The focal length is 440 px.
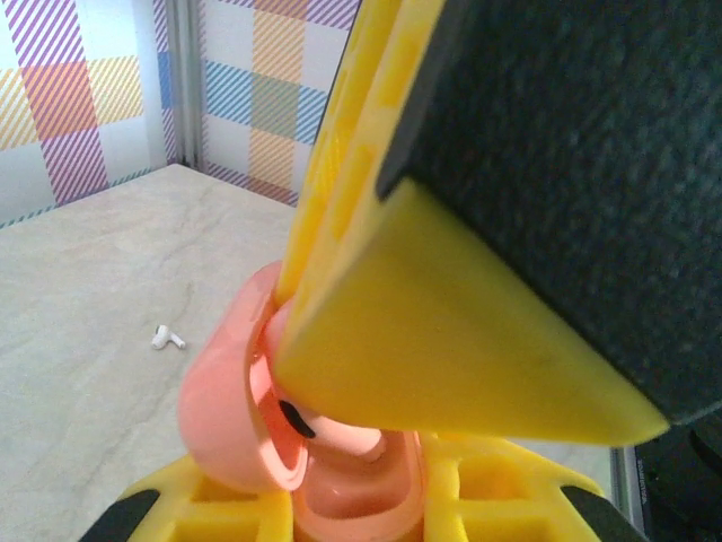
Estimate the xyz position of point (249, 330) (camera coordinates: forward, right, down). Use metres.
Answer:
(0.060, -0.014, 0.008)

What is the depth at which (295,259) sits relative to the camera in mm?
70

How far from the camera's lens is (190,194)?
2.212 ft

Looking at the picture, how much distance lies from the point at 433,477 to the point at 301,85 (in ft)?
2.294

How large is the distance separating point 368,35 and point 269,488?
6.5cm

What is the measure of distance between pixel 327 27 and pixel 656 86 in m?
0.688

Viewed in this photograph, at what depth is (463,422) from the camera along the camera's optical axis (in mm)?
47

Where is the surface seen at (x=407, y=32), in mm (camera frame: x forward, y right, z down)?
(41, 5, -23)

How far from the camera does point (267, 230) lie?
2.051 feet

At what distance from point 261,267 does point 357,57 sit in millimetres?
501

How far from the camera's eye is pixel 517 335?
34 millimetres

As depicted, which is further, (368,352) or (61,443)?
(61,443)

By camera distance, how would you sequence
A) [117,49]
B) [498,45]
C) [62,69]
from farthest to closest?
[117,49] > [62,69] > [498,45]

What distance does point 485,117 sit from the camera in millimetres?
26

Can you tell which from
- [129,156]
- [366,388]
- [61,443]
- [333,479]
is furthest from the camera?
[129,156]

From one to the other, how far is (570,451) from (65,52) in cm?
73.2

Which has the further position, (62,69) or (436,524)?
(62,69)

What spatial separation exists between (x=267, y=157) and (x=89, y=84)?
0.906ft

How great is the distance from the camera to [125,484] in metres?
0.311

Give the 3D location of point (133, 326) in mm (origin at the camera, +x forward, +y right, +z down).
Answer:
(435, -218, 54)

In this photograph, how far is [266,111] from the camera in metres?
0.724

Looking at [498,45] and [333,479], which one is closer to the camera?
[498,45]

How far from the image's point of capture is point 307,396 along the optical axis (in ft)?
0.182
